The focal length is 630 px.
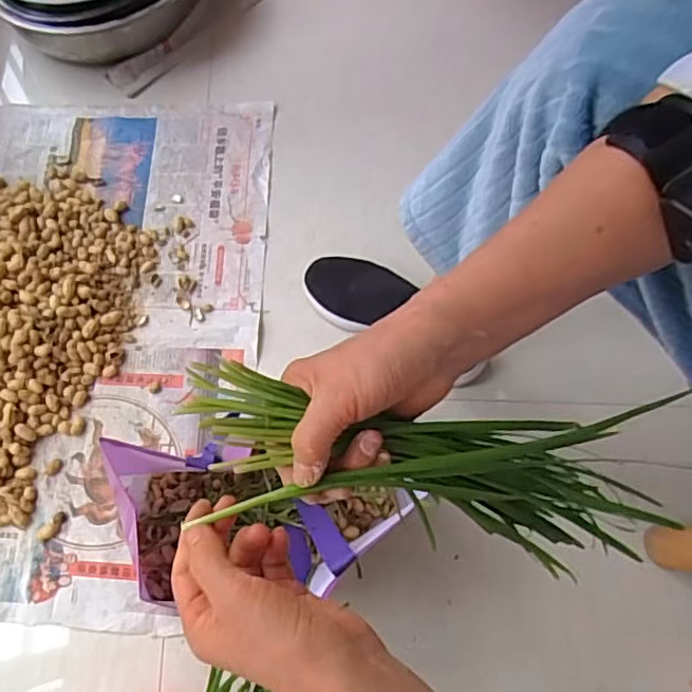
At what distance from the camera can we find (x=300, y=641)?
0.281m

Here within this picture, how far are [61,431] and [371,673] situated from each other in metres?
0.602

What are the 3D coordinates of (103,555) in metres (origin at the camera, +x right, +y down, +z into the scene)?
(-0.292, 0.251, 0.702)

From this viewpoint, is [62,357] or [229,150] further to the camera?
[229,150]

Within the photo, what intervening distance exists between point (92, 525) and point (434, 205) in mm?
526

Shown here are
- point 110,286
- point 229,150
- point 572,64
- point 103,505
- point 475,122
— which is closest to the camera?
point 572,64

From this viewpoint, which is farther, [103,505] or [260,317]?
[260,317]

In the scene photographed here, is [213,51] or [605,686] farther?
[213,51]

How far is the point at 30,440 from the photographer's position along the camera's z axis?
28.92 inches

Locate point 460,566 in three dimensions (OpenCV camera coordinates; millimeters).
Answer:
(120, 253, 749)

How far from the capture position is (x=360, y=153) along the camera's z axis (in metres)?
0.995

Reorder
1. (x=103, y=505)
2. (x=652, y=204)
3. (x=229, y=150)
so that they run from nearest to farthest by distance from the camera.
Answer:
1. (x=652, y=204)
2. (x=103, y=505)
3. (x=229, y=150)

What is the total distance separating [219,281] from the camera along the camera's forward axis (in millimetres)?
857

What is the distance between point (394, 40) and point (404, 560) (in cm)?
80.5

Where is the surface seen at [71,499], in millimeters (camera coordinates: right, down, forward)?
(-342, 190, 722)

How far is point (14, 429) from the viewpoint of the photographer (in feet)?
2.386

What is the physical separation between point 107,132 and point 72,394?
42.5 centimetres

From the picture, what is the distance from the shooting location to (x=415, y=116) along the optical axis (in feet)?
3.422

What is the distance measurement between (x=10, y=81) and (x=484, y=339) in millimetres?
1508

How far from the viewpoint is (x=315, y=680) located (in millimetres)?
275

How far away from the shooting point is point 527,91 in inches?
17.92

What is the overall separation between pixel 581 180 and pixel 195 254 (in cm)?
61.1

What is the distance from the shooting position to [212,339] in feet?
2.689
